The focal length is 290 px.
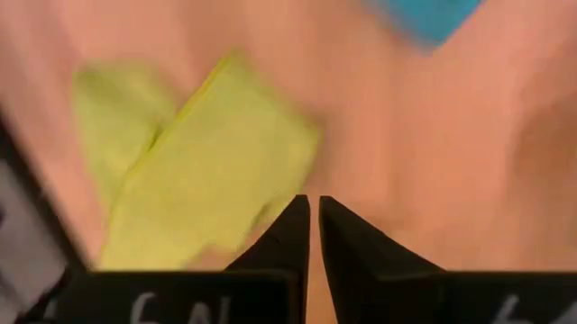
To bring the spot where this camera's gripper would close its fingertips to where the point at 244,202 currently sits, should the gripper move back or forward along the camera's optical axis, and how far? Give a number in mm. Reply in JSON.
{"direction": "forward", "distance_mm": 117}

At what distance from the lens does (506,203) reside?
0.243 m

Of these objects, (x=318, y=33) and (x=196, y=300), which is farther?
(x=318, y=33)

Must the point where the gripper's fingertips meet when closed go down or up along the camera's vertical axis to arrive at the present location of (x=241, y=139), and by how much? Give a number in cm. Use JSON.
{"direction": "up", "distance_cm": 3.6}

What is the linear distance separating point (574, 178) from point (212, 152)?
0.284m

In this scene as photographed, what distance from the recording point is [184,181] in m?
0.245

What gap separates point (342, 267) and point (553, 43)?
0.223m

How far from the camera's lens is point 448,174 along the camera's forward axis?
237mm

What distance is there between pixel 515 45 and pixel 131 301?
252 millimetres

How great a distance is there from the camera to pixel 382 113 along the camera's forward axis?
0.222 m

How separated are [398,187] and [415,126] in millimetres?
54

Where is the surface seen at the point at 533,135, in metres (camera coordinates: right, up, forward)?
(0.184, 0.021, 0.217)

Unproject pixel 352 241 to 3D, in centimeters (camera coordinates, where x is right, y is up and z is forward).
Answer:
(1.6, -1.9, 7.2)

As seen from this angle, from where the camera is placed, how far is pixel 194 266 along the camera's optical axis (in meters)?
0.310

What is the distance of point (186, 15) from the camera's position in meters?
0.207

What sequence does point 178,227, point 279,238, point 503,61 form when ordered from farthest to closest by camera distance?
point 178,227 → point 503,61 → point 279,238

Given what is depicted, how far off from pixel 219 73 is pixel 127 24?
0.076m

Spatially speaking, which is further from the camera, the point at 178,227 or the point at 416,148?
the point at 178,227

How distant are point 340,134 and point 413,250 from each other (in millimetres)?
134

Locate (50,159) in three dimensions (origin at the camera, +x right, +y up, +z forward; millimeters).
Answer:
(-219, 3, 270)

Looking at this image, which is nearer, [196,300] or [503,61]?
[196,300]

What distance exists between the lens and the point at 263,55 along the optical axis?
0.699 ft

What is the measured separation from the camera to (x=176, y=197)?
0.821ft

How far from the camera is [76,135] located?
25.6 cm

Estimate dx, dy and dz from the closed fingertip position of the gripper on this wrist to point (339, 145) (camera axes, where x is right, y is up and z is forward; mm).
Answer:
(32, 33, 127)

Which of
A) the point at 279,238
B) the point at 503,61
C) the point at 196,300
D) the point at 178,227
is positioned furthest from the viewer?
the point at 178,227

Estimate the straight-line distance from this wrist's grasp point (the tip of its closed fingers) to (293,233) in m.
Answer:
0.034
